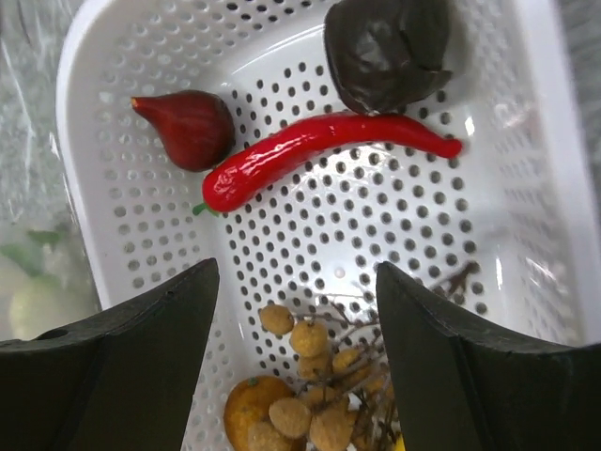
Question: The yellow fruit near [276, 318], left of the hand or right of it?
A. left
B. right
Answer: A. left

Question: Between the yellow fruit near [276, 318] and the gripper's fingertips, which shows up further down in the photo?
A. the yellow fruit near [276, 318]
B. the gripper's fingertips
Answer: A. the yellow fruit near [276, 318]

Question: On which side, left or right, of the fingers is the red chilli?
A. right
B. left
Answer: B. left

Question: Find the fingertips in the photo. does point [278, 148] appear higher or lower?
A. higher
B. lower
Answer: A. higher

